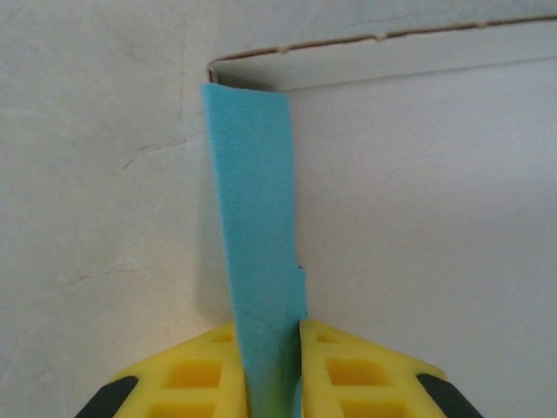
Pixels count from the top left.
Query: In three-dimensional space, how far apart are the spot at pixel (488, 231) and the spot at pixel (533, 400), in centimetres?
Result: It comes to 8.3 cm.
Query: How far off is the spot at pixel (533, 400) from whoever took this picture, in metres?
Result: 0.141 m.
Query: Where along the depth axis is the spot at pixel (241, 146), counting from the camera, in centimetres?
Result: Approximately 6.6 cm.
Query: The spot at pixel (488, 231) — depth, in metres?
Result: Approximately 0.116 m.
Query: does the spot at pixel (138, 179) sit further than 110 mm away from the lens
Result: no
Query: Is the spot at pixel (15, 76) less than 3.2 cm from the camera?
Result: no
